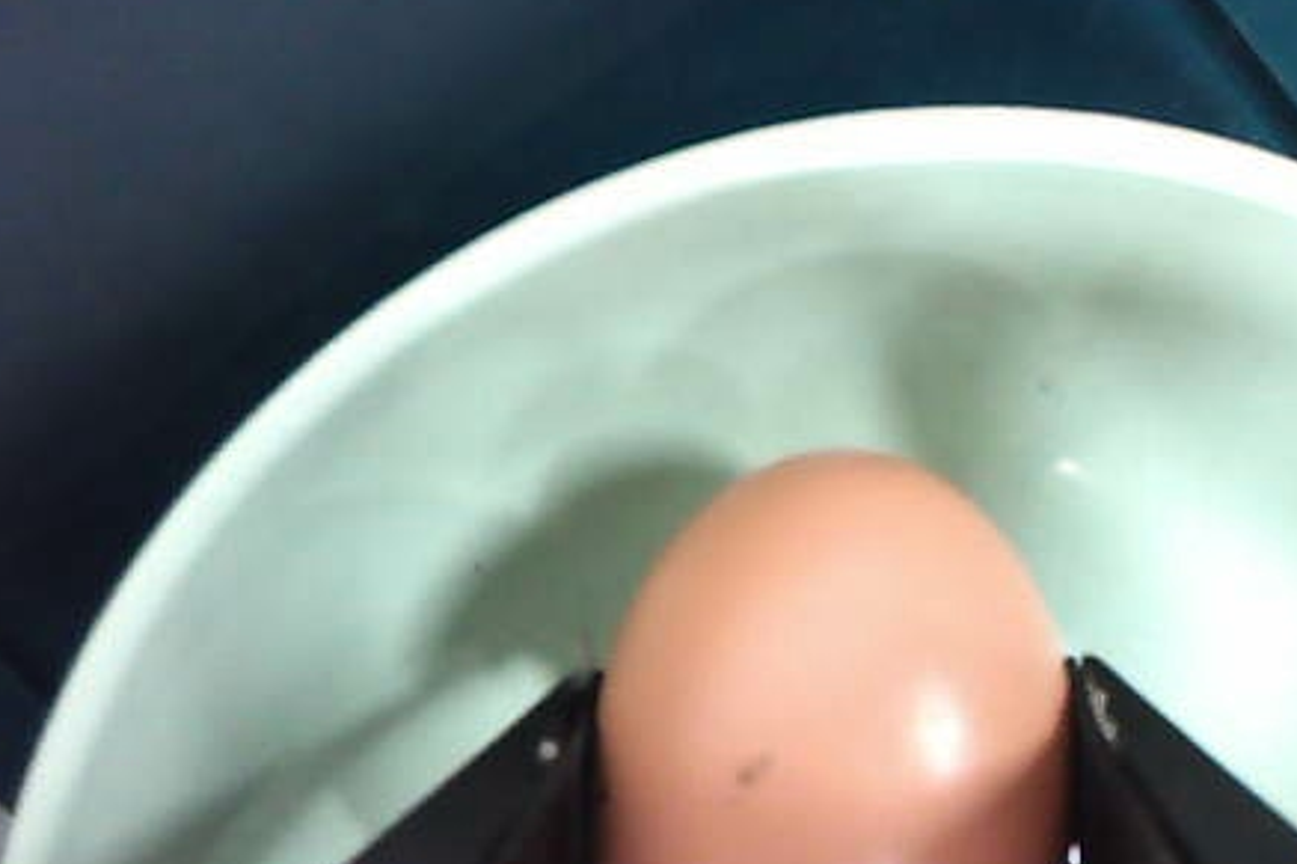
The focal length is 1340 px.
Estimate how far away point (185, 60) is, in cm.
14.4
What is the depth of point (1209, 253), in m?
0.11
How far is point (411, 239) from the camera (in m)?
0.15
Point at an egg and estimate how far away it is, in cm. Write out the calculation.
Pixel: (838, 699)
Edges: (601, 774), (1069, 774)
Size in the image = 1069 - 601 = 468 px
Actual size ~ 3.9 cm
Distance = focal length * actual size / size in the image = 1340 * 3.9 / 468 = 11.2 cm
